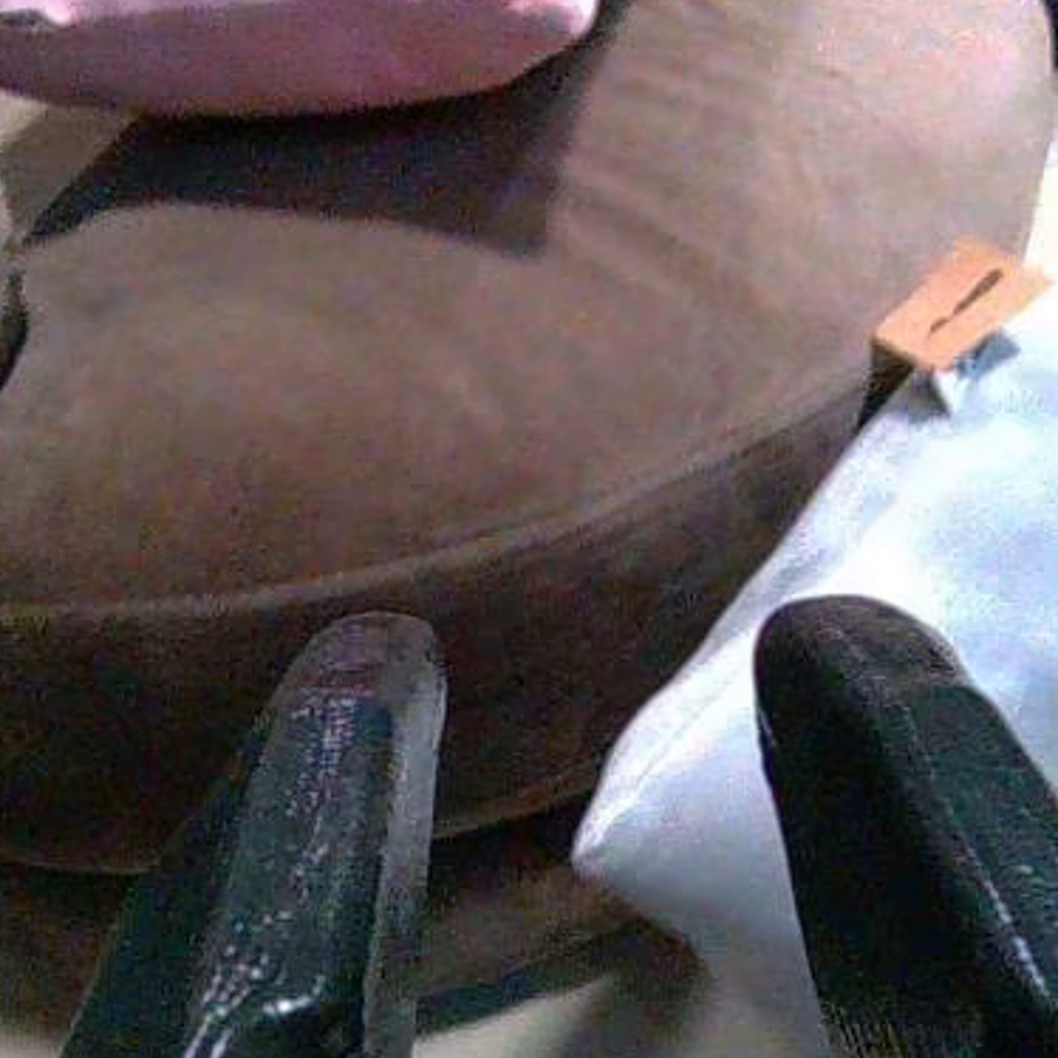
**Question:** To slip past the orange tag at pixel (983, 287) without contact, should the gripper travel along the left or right part of the frame?
1) right
2) left
**Answer:** 2)

**Question:** Suppose the orange tag at pixel (983, 287) gets nudged to the left in the picture; would it end up more centred?
1) yes
2) no
**Answer:** 1)

